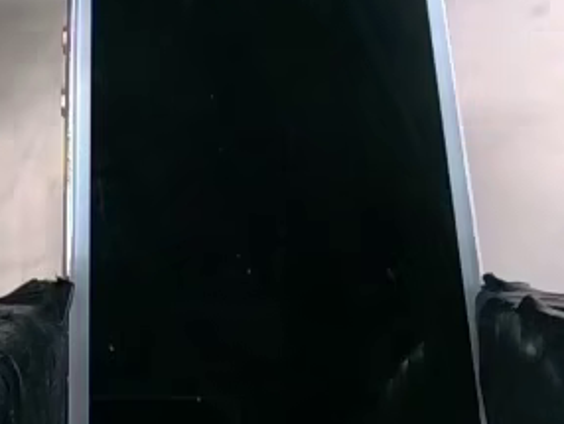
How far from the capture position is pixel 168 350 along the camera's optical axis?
0.312 ft

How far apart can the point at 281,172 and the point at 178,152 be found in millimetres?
14

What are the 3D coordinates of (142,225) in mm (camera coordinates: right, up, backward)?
(-18, -2, -100)

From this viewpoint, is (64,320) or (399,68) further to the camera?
(399,68)

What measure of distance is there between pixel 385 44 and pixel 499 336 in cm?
4.6

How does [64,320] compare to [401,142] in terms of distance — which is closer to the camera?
[64,320]

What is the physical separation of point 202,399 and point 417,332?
0.028m

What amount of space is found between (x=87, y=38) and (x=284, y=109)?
0.097 ft

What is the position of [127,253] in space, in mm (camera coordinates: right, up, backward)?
(-20, -5, -99)

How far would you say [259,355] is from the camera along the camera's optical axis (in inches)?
3.79

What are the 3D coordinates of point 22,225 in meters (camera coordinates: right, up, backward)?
(-0.052, -0.003, -0.150)

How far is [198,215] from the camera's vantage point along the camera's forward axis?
0.335 ft

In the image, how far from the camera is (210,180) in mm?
104

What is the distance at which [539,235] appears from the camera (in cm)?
17.3

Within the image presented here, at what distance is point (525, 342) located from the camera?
88 millimetres

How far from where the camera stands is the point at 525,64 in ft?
0.638

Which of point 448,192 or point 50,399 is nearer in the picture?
point 50,399

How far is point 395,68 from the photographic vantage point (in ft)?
0.381

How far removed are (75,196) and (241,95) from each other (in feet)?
0.089

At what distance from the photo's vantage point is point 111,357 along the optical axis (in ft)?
0.306
